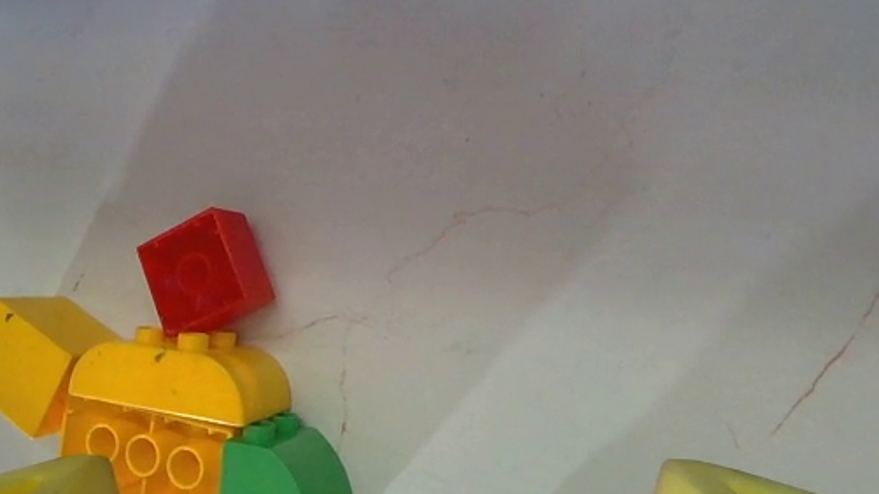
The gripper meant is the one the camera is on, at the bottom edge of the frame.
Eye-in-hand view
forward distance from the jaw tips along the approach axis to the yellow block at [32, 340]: 116 mm.
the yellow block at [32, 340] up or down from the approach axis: Down.
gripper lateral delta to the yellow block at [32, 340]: Left 115 mm.
